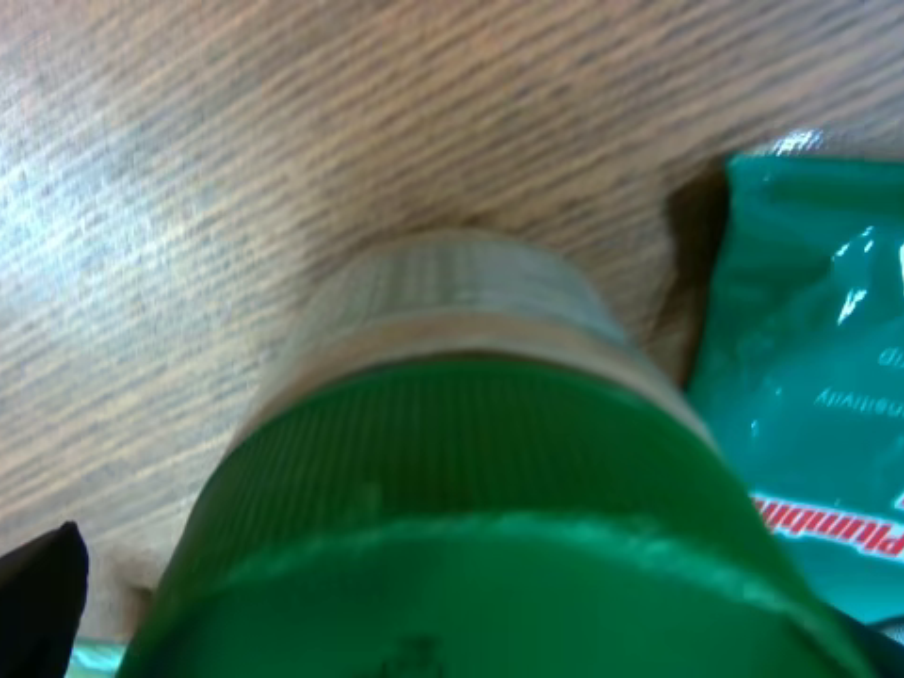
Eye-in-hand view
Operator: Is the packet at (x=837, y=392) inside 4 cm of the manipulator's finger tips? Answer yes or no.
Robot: no
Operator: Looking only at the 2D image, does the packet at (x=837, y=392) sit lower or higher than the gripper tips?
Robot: higher
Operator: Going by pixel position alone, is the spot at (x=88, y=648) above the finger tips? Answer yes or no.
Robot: no
